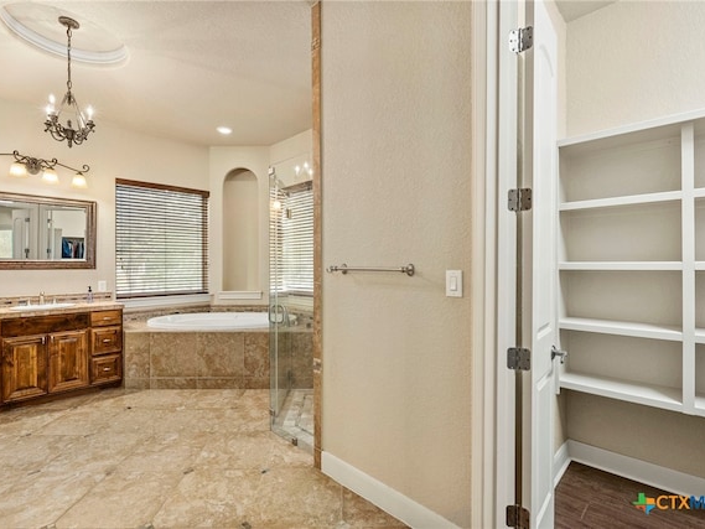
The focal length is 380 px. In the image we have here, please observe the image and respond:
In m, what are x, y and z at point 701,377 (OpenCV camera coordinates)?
(1.78, 0.58, 1.98)

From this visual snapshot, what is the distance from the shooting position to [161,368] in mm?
3746

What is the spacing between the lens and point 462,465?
5.25 feet

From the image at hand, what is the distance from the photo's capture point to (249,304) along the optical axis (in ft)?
16.8

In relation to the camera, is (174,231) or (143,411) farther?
(174,231)

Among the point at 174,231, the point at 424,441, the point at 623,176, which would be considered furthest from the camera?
the point at 174,231

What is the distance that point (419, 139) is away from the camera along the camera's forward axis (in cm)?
176

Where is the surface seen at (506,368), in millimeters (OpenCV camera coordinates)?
(580, 393, 1447)

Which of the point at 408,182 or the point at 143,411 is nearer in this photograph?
the point at 408,182

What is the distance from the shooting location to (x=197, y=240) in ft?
16.6

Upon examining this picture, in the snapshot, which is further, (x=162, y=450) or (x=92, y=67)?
(x=92, y=67)

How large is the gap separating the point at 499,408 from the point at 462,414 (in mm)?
193

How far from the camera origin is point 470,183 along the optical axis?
157 cm

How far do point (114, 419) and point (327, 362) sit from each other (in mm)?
2045

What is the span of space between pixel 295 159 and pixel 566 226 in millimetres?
1880

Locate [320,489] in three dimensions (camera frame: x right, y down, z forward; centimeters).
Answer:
(-18, 123, 206)

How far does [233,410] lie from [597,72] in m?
3.57

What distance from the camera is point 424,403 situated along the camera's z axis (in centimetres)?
174

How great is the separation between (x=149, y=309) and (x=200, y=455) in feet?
8.61

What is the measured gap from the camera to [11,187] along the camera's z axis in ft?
11.7

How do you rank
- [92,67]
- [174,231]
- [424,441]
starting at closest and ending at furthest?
[424,441] < [92,67] < [174,231]

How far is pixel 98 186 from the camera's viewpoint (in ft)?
13.5

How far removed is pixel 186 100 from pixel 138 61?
2.39 feet
